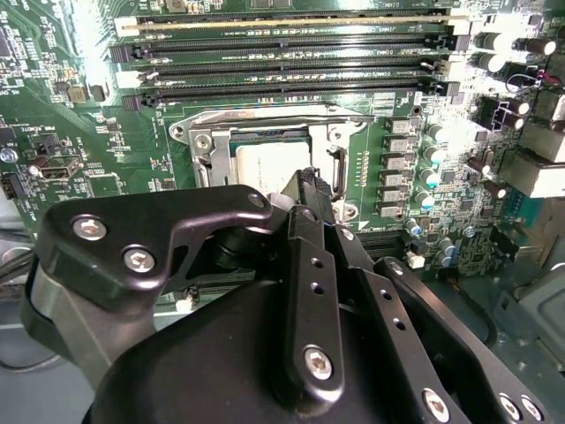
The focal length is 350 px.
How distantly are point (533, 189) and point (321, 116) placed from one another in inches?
4.68

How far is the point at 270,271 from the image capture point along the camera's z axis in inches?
4.26

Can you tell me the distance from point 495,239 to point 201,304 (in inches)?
7.85

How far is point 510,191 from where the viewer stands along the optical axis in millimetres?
217

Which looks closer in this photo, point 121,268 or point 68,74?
point 121,268

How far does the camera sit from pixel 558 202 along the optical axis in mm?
197

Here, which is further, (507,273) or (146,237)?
(507,273)

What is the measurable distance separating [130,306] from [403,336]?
6.1 centimetres

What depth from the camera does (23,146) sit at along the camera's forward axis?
0.576 feet

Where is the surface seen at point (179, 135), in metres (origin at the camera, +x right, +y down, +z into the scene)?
(-0.052, -0.038, 0.180)

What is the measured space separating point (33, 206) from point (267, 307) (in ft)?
0.572

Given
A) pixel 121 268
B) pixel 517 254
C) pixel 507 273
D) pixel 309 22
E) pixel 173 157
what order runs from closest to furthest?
pixel 121 268 < pixel 309 22 < pixel 173 157 < pixel 517 254 < pixel 507 273

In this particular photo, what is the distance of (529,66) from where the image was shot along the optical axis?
0.167 m

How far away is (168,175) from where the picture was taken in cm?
19.1

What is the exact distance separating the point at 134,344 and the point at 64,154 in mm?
150

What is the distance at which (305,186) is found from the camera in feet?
0.497

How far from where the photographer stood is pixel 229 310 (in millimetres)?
79

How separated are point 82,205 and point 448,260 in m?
0.219

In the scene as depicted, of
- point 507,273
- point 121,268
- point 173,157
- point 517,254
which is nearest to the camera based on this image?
point 121,268

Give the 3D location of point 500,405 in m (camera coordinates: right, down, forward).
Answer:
(0.047, 0.042, 0.075)

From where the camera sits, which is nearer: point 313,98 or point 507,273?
point 313,98

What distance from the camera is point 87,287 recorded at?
69mm

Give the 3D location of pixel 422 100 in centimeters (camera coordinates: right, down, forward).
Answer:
(7.4, -5.7, 18.3)
